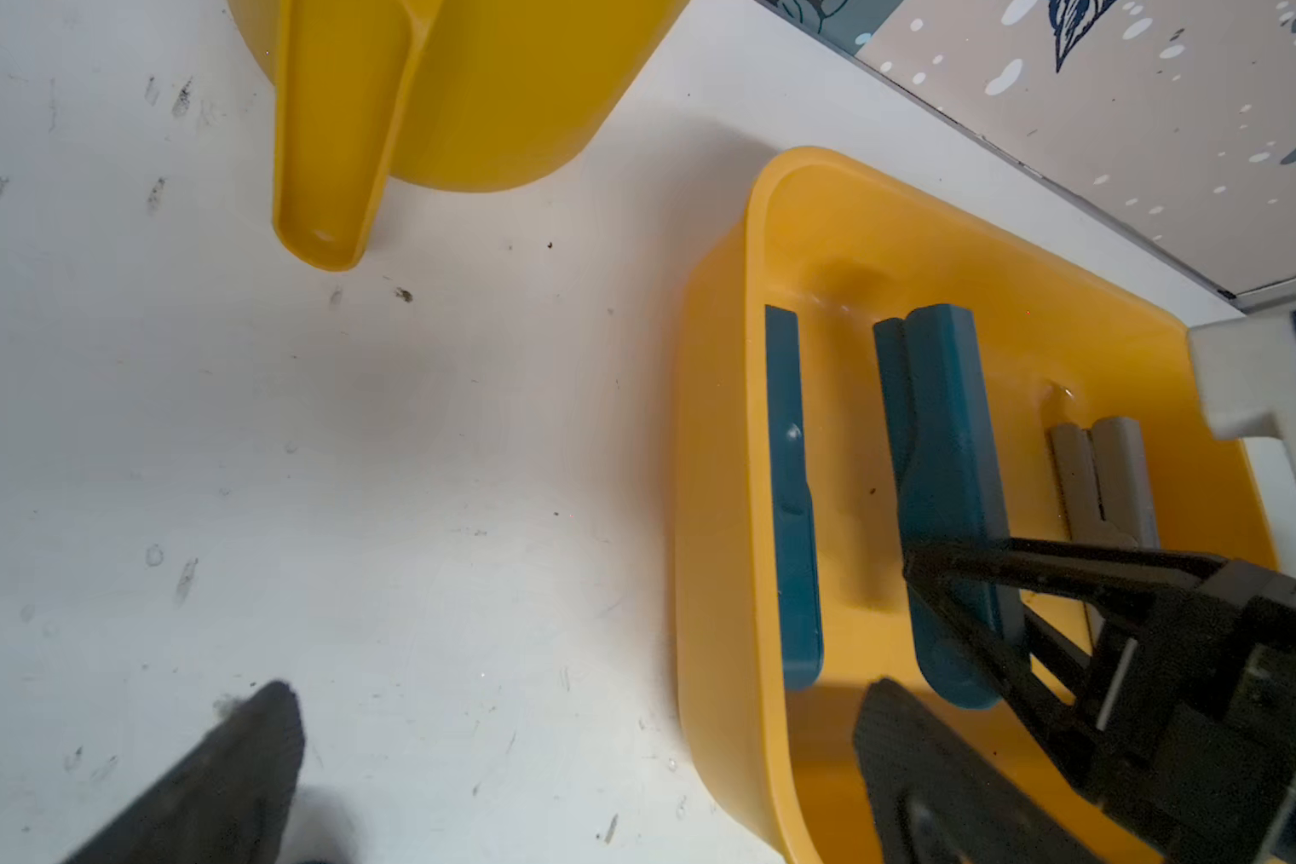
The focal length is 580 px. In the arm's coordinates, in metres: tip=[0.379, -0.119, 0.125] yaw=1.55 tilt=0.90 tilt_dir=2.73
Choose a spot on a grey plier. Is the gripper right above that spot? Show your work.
Grey plier: pixel (1104, 483)
Going straight down, the gripper lands at: (431, 654)
Gap right in the image: about 0.382 m
Gap up in the image: about 0.074 m
Image right, in the arm's axes = (cos(yaw), sin(yaw)) = (cos(1.55), sin(1.55)) = (0.021, 1.000)
Image up, in the arm's axes = (-sin(yaw), cos(yaw)) = (-1.000, 0.021)
Move = gap right * image right + gap up * image up = 0.382 * (0.021, 1.000) + 0.074 * (-1.000, 0.021) = (-0.066, 0.384) m
Goal = tip + move = (0.379, -0.119) + (-0.066, 0.384) = (0.313, 0.265) m
Length of the move = sqrt((-0.066)^2 + 0.384^2) = 0.390 m
Lined up (within 0.02 m)? 0.390 >= 0.02, so no
